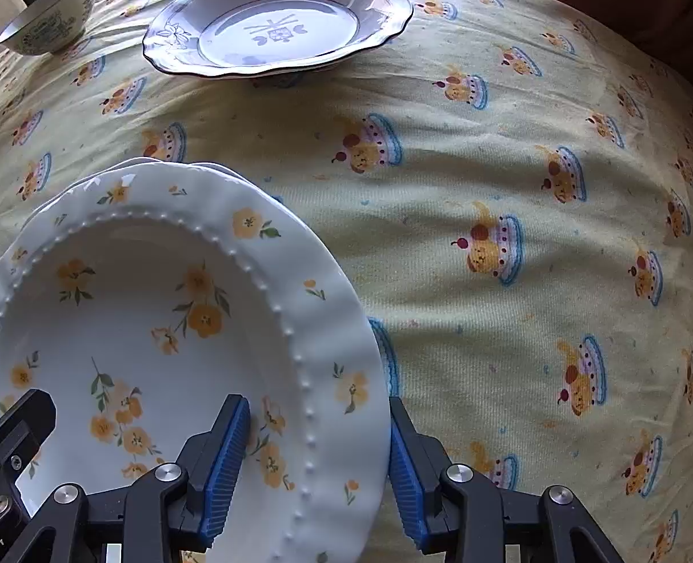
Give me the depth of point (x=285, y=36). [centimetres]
Approx. 19.8 cm

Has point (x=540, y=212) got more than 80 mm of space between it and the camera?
Yes

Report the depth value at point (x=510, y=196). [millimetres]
Approx. 170 mm

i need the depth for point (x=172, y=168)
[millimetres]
Approx. 122 mm

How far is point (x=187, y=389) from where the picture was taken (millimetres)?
Approx. 125 mm

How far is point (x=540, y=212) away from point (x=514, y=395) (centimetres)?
Approx. 9.6 cm

